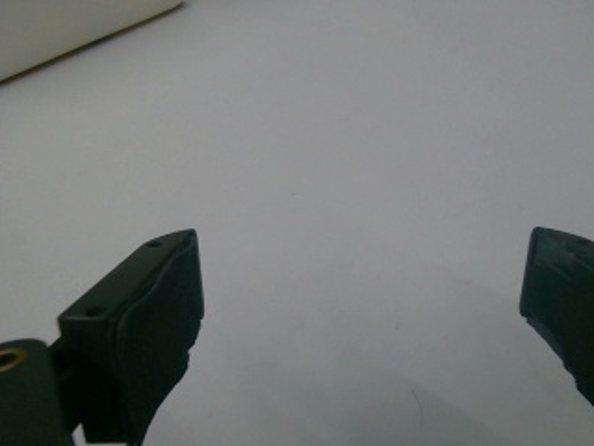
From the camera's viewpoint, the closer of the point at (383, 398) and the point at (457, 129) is the point at (383, 398).
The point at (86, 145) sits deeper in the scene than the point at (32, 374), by 19 centimetres.
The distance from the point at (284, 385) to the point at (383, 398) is 3 centimetres.
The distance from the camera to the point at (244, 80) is 29 centimetres.
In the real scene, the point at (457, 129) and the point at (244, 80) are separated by 15 centimetres, point to point.
